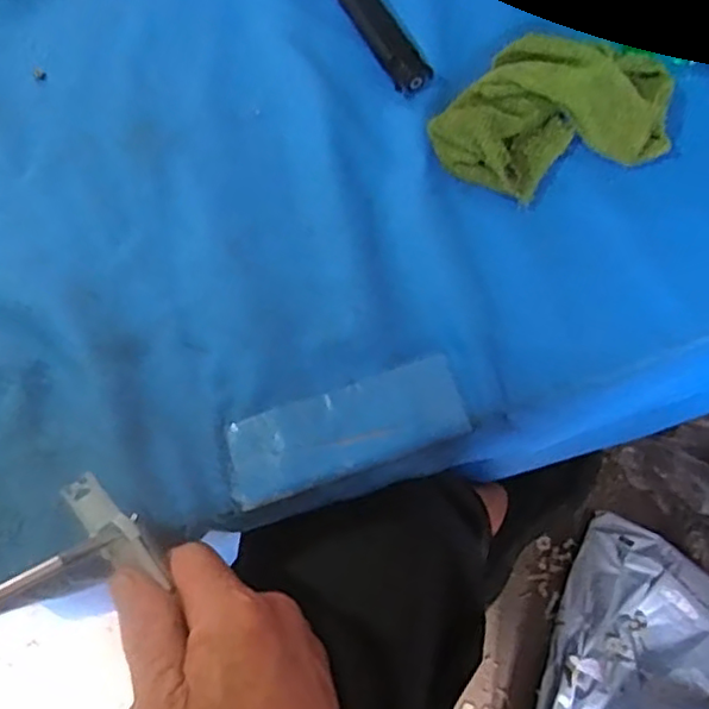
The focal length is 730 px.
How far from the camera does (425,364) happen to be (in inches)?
13.81

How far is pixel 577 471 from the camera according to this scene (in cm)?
77.1

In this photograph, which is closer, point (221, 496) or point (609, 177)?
point (221, 496)

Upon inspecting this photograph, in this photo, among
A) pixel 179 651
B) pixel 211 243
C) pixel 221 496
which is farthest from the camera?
pixel 211 243

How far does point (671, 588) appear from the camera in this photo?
0.882m

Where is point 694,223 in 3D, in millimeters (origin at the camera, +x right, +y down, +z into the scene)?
(178, -69, 380)

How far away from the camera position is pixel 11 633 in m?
0.919

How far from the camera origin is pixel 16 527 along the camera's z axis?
0.338 meters

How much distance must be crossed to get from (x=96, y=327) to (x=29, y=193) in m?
0.098

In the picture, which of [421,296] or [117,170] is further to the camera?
[117,170]

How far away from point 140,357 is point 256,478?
0.283 feet

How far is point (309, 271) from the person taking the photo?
0.371 m

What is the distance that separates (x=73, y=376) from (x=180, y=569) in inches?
4.39

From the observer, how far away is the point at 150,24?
0.441m

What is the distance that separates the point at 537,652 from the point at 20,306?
2.429ft

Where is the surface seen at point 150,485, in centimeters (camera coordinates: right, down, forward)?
(-9.5, 6.1, 33.8)

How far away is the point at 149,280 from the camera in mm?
378

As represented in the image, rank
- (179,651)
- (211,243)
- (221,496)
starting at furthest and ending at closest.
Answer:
(211,243)
(221,496)
(179,651)

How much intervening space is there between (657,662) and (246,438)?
733 millimetres

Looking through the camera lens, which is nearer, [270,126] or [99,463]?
[99,463]

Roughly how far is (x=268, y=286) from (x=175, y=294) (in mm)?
49

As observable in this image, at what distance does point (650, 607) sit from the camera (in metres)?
0.882

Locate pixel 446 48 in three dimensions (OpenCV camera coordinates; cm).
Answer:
(5.3, -17.5, 41.3)
